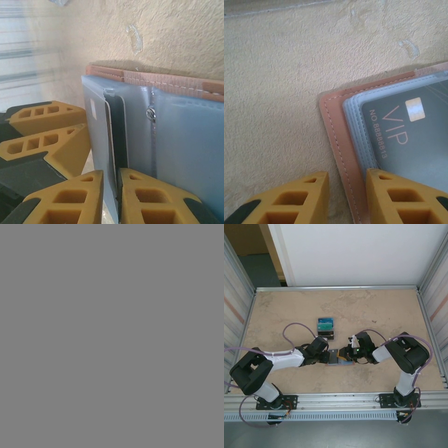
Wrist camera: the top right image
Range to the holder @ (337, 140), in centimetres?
approx. 9.7 cm
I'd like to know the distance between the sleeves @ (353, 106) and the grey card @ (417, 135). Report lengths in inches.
approx. 1.5 in
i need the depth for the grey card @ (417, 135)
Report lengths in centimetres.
approx. 9.6 cm
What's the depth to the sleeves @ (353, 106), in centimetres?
approx. 9.4 cm
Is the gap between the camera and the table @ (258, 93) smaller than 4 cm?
no
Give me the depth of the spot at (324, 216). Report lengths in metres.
approx. 0.078 m
